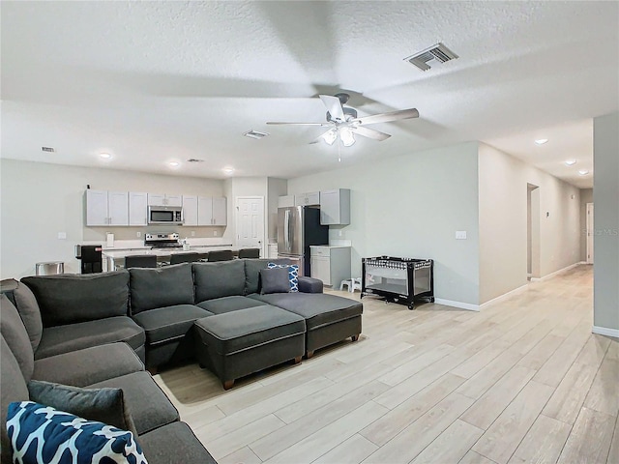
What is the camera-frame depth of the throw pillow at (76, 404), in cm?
98.1
